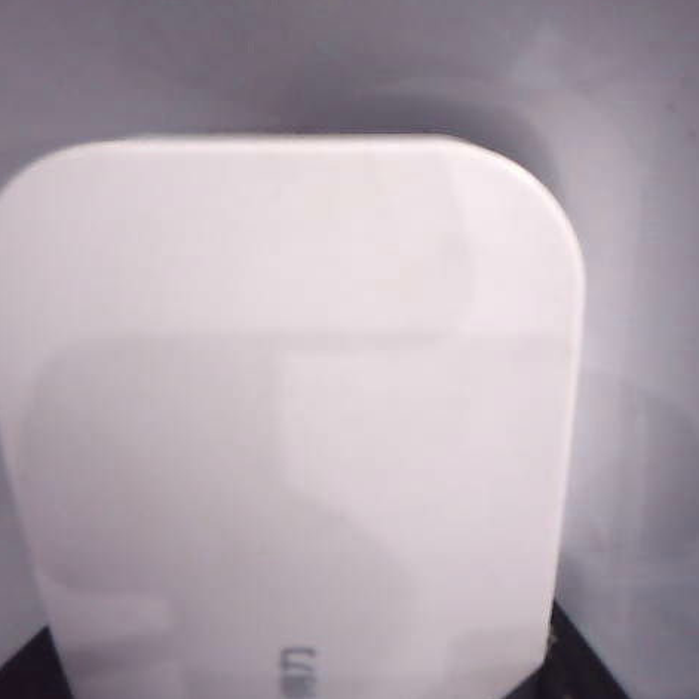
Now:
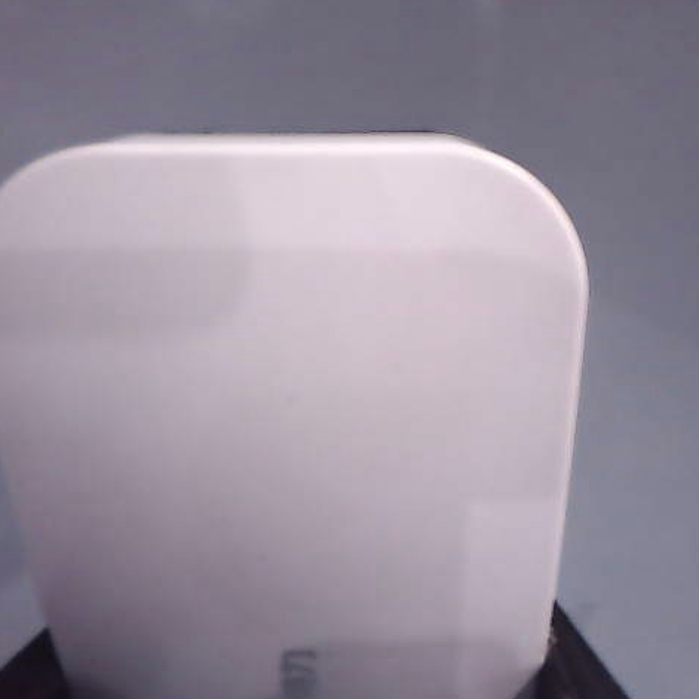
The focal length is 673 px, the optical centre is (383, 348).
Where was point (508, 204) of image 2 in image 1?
moved
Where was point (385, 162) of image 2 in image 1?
moved
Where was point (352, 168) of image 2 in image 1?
moved
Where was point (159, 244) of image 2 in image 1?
moved
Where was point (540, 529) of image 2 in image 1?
moved
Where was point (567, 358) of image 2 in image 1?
moved
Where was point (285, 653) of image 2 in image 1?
moved
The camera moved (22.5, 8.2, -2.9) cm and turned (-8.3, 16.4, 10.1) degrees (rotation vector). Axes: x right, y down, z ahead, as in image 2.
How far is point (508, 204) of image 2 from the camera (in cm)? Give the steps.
Match in image 1: it moved, so can't triangulate
Estimated depth ≈ 7.1 cm
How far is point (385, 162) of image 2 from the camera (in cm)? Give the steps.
Match in image 1: it moved, so can't triangulate
Estimated depth ≈ 6.9 cm
